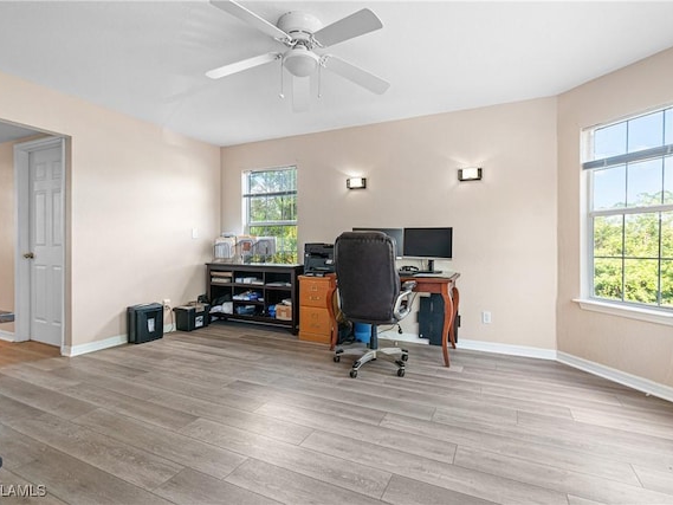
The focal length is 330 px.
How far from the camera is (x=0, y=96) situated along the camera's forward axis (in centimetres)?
294

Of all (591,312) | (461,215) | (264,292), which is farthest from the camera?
(264,292)

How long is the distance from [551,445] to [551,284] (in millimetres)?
1910

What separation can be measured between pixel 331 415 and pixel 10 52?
363 cm

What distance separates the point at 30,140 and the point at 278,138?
2862 millimetres

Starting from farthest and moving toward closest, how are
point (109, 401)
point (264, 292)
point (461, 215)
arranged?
point (264, 292), point (461, 215), point (109, 401)

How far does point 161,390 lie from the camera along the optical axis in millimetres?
2600

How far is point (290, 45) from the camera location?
7.29 ft

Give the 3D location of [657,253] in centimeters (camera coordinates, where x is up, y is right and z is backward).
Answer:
(-1, 255, -260)

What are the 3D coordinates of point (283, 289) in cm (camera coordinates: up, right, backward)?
(-47, -69, -433)

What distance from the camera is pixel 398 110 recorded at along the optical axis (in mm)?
3715

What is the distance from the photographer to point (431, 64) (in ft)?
8.88

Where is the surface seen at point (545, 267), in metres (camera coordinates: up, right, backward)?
(-0.15, 2.12, -3.33)

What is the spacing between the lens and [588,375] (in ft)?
9.43

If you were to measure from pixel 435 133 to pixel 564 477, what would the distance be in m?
3.31

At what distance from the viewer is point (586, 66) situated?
8.94 feet

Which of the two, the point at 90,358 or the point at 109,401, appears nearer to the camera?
the point at 109,401

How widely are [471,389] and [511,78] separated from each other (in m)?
2.69

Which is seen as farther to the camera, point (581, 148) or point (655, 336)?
point (581, 148)

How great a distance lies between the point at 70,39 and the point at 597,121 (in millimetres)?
4296

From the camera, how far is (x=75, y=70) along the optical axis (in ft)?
9.49

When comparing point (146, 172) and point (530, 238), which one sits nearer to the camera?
point (530, 238)

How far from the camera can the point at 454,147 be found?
12.2ft
